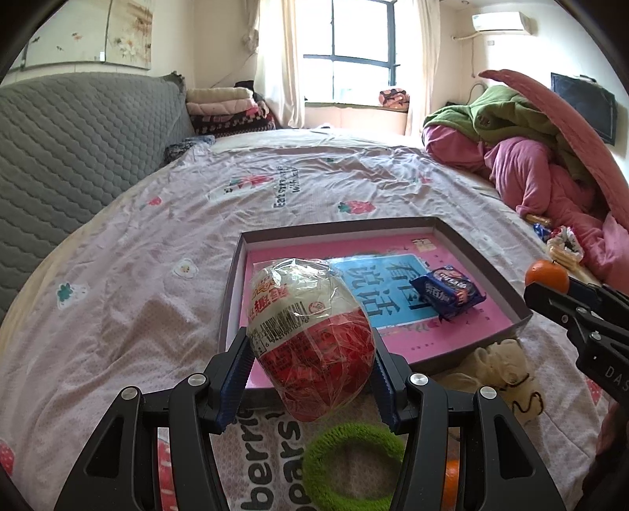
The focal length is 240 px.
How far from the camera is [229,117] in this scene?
4.784 feet

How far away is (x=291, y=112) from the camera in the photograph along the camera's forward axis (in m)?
2.13

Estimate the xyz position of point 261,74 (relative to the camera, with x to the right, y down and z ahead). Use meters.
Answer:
(-0.507, -2.004, 1.864)

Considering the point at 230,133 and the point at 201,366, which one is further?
the point at 230,133

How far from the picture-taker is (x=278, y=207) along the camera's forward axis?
437 mm

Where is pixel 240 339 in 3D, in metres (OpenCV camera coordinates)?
(-0.031, 0.031, 0.102)

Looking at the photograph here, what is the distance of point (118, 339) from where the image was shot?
19.9 centimetres

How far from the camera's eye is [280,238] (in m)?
0.33

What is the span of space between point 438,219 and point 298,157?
0.51 metres

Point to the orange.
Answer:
(547, 273)

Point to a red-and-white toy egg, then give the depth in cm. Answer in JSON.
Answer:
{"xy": [311, 334], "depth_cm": 8.6}

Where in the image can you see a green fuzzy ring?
(354, 464)

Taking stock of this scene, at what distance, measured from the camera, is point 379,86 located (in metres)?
2.64

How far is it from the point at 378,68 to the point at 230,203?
3574 mm

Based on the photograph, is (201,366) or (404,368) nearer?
(404,368)

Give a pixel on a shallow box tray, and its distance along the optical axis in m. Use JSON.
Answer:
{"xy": [433, 226], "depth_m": 0.349}

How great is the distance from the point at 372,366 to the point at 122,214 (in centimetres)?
61.5

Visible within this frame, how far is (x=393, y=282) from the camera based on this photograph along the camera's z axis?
0.27m

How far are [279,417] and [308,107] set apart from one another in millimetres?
2886

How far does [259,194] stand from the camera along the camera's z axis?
0.48 metres

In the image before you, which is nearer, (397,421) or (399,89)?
(397,421)

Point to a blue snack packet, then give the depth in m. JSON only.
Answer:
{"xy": [448, 291], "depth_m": 0.211}
